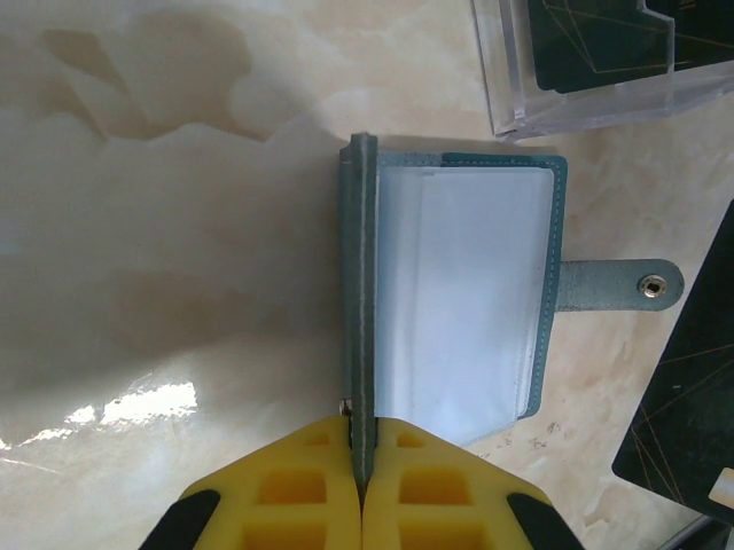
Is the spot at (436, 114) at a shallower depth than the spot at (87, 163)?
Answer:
No.
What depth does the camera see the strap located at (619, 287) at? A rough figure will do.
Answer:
18 cm.
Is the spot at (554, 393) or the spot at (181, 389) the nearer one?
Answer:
The spot at (181, 389).
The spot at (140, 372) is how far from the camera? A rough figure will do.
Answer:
11 cm.
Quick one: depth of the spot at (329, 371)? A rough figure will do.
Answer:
14 cm.
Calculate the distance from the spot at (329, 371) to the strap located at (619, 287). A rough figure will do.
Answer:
13 cm.
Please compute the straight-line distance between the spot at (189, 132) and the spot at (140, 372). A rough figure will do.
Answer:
6 cm.
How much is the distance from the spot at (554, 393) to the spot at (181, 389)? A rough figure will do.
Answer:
17 cm.
